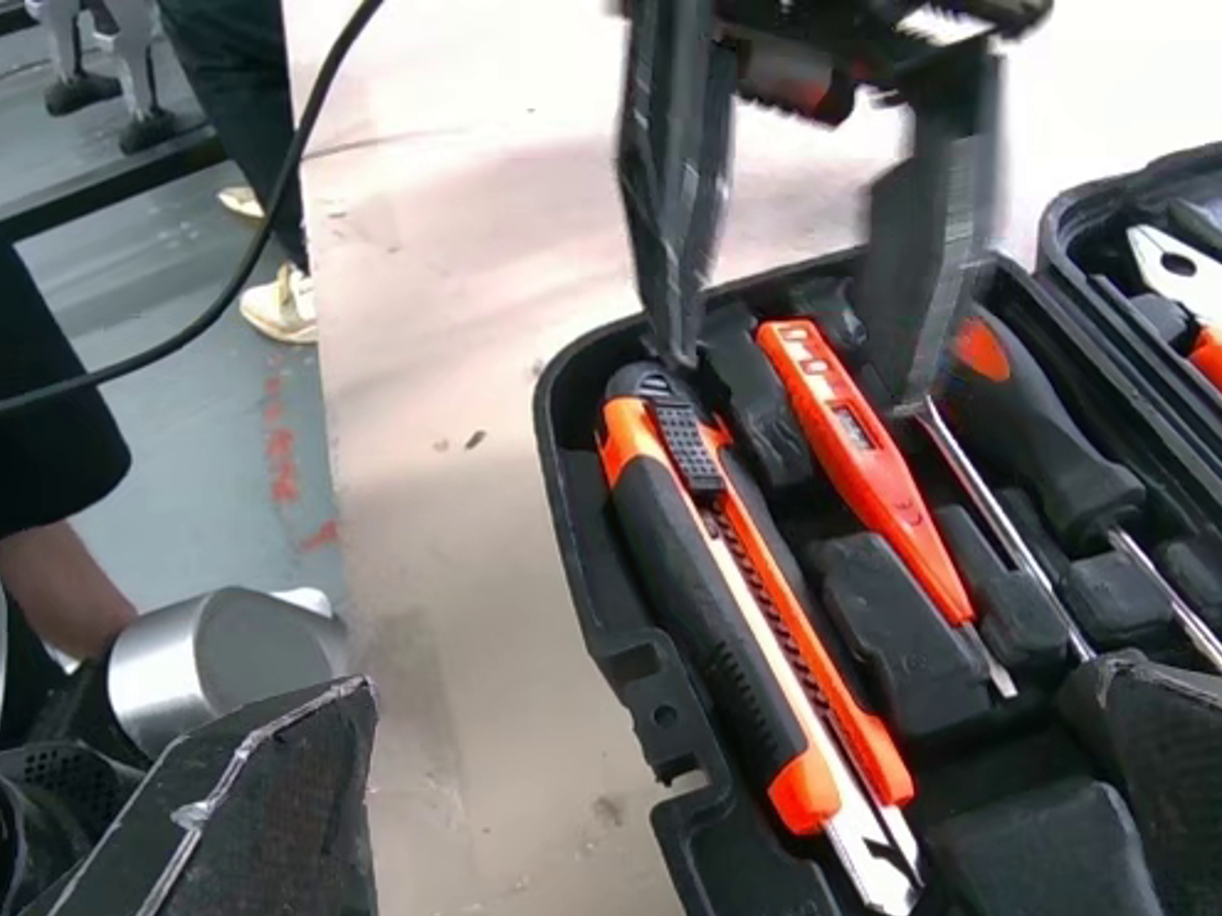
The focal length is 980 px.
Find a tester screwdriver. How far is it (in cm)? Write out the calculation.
Position in the image: (867, 460)
Edge pixels: (839, 496), (902, 457)
Size in pixels = sqrt((902 - 839)^2 + (496 - 457)^2) = 74 px
Physical size ≈ 1.8 cm
Depth = focal length * physical size / size in pixels = 980 * 1.8 / 74 = 23.8 cm
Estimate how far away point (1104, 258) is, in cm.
26.8
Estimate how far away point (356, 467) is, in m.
0.286
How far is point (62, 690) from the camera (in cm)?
37.1
